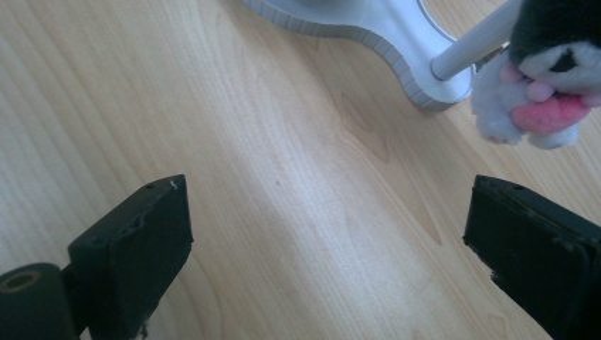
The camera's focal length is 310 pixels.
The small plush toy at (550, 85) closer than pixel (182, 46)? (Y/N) Y
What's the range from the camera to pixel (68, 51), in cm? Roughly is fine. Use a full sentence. In camera coordinates, pixel (68, 51) has a depth of 19 centimetres.
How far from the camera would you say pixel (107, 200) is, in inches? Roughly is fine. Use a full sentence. The distance between the lens and pixel (107, 200) is 7 inches.
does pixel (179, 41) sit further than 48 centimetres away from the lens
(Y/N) N
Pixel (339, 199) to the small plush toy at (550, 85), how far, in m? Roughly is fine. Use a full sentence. The distance from pixel (339, 199) to the small plush toy at (550, 85) is 0.13 metres.
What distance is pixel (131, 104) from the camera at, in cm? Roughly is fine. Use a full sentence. Measured from the camera, pixel (131, 104) is 20 centimetres away.
